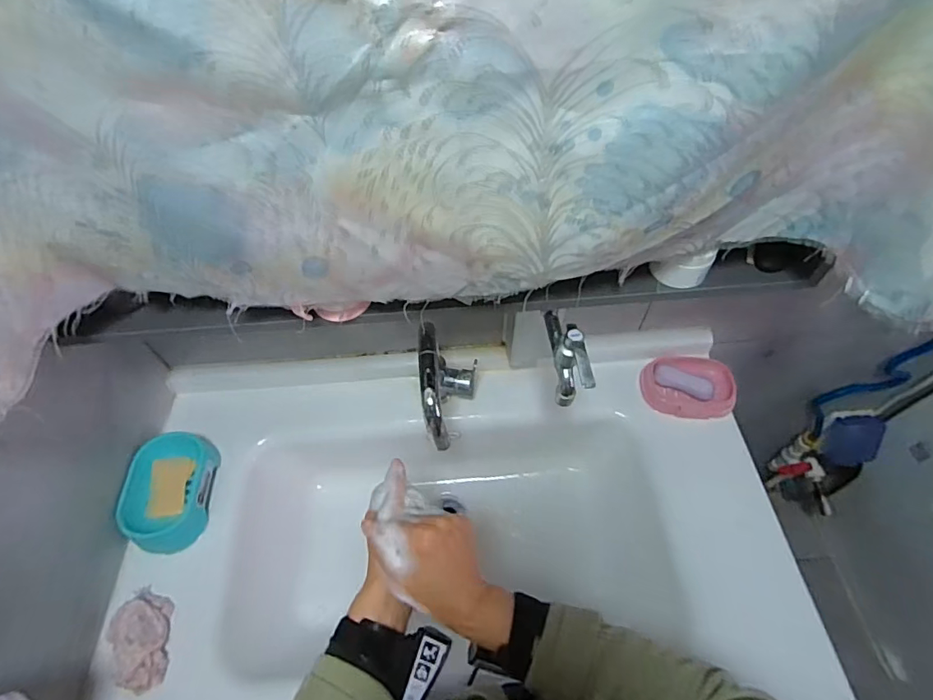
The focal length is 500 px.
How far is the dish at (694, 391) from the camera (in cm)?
79.5
